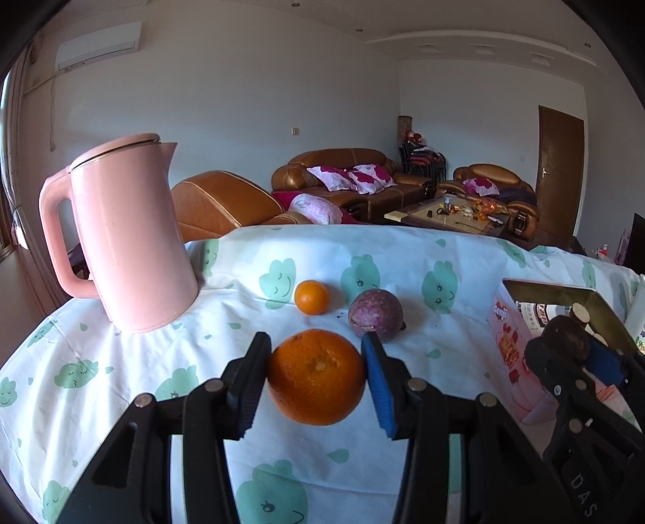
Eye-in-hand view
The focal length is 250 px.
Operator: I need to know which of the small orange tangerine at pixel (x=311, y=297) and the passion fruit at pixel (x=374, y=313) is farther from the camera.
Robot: small orange tangerine
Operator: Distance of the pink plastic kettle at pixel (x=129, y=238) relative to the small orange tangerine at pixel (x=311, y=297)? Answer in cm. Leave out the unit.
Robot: 20.2
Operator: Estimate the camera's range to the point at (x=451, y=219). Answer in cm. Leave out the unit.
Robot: 152.6
